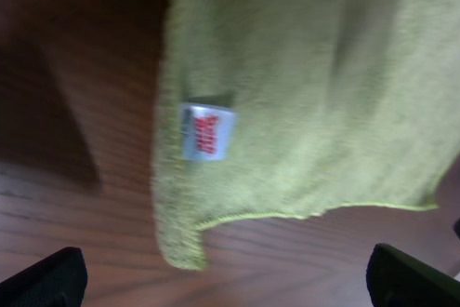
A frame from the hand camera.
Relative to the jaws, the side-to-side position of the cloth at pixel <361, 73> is 0.070 m to the right.
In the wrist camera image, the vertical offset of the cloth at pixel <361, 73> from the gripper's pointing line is 0.042 m up.
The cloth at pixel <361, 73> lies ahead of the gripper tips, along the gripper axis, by 0.081 m.
